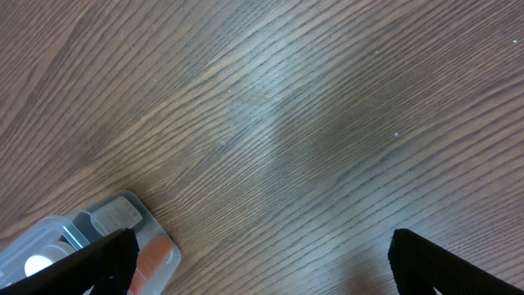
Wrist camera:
**How much approach distance remains between the fingertips and the white cap at (59, 250), in millimetres? Leave out the unit.**
89

**Move the jaws to point at the white cap at (59, 250): how far each way, in millimetres?**
left: 166 / down: 97

